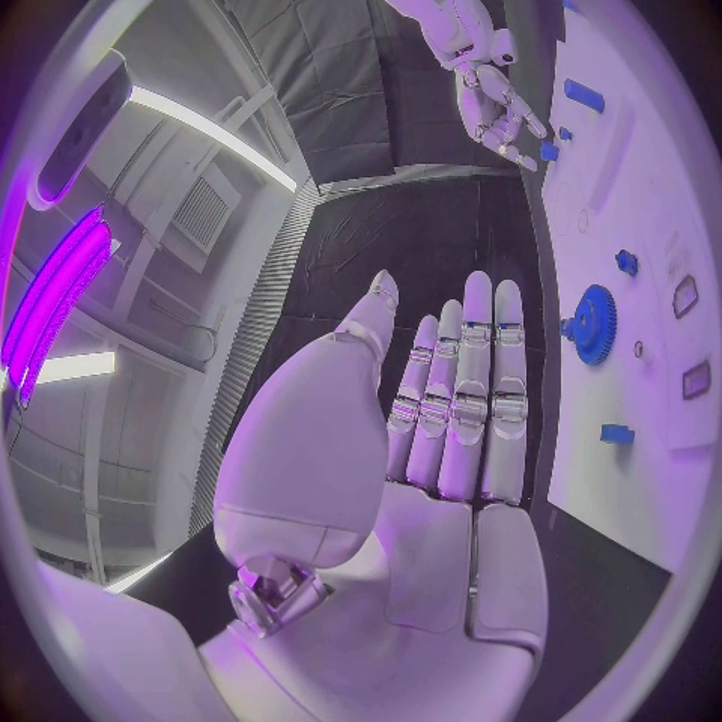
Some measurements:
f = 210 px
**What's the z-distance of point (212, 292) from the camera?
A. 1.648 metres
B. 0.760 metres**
A. 1.648 metres

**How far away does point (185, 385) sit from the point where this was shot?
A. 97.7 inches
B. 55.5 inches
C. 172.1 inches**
B. 55.5 inches

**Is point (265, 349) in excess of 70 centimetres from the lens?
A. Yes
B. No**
A. Yes

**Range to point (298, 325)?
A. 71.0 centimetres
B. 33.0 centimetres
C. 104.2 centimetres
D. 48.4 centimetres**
C. 104.2 centimetres

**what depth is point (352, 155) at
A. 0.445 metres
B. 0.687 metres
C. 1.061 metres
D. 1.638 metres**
C. 1.061 metres

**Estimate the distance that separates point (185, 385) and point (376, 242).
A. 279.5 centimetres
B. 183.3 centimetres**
B. 183.3 centimetres

